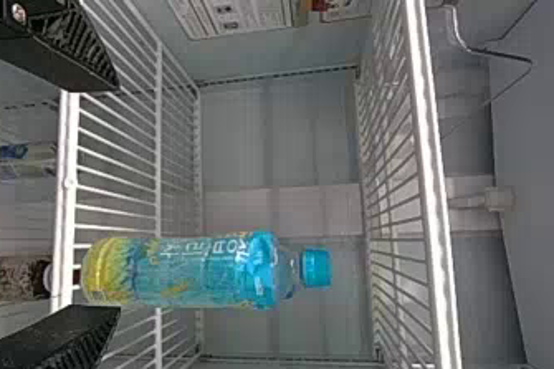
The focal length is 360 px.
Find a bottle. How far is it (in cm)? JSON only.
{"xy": [232, 270], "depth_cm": 27.4}
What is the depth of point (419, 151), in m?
0.25
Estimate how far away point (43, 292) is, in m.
0.50
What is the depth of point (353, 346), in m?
0.57
